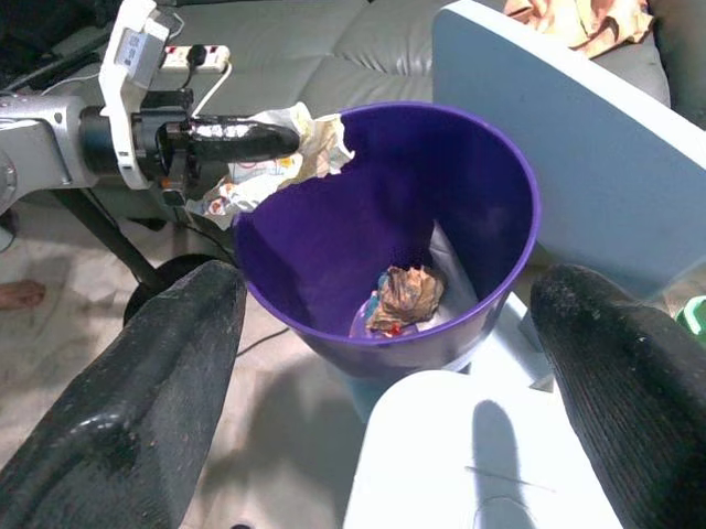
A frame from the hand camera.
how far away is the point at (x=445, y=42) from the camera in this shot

50.8 cm

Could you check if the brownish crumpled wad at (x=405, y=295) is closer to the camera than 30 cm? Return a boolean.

False

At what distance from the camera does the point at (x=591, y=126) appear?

38.1 cm

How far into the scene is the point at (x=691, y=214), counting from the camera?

33.2 cm

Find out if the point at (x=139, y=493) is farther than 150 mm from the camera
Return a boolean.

False

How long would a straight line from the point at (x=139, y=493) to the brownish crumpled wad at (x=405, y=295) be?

57.2 cm

